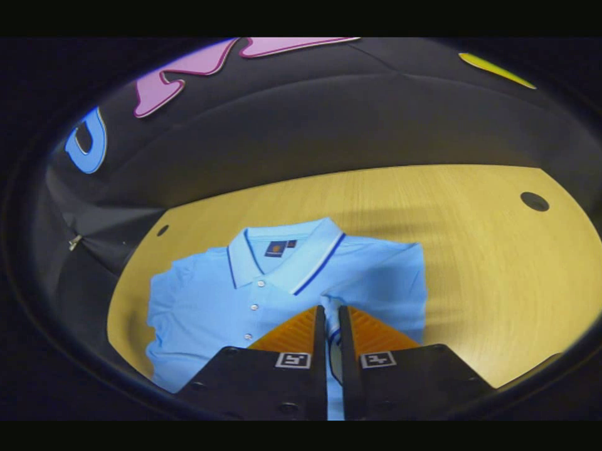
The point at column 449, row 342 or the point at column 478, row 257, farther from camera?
point at column 478, row 257
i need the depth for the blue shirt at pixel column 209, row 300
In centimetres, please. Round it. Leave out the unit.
25
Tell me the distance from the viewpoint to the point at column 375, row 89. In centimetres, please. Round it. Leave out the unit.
22
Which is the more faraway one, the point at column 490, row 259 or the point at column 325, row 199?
point at column 325, row 199
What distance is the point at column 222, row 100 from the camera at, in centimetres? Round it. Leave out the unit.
25
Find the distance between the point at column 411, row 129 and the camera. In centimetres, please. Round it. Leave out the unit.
28
